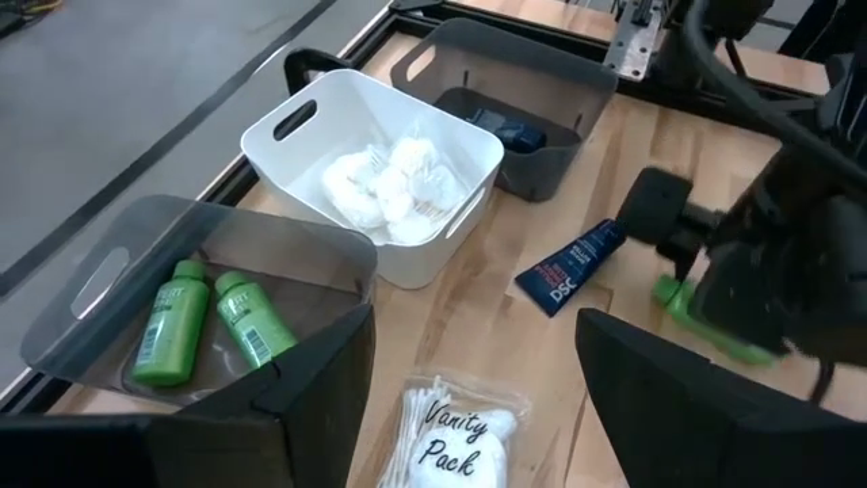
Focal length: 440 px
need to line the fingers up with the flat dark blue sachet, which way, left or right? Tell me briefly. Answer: right
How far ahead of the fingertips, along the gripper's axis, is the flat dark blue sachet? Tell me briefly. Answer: 25.6 cm forward.
